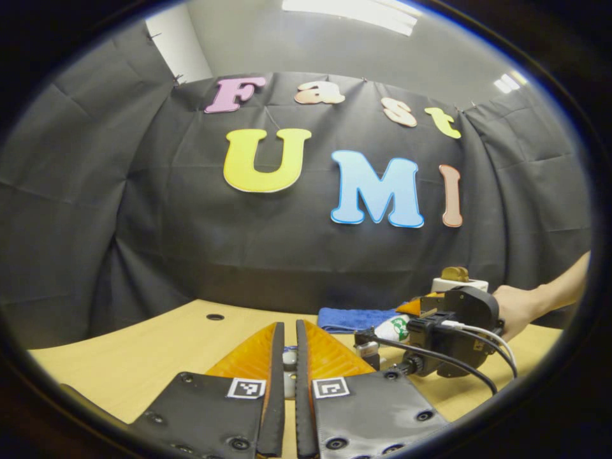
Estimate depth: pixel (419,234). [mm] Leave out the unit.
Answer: 733
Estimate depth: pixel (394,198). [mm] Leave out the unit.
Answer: 754
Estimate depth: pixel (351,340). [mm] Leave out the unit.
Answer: 486
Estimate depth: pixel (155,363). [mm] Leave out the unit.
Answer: 221
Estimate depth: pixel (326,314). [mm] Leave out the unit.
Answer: 645
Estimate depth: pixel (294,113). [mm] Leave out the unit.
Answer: 832
